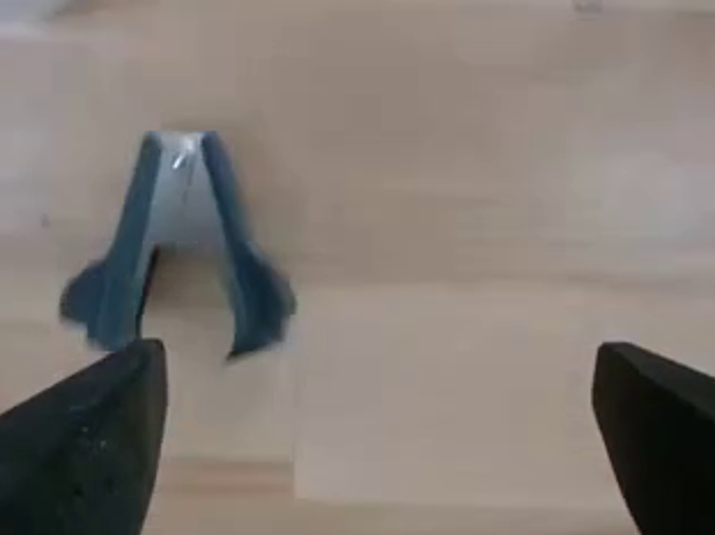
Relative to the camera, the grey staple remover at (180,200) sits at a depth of 17.1 cm.
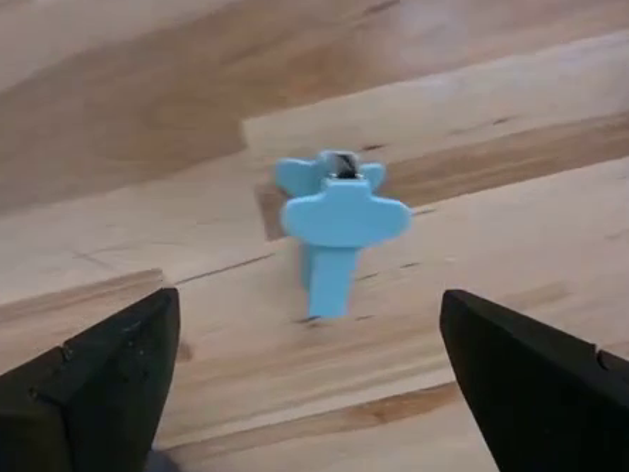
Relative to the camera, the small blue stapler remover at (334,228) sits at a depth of 13.6 cm.
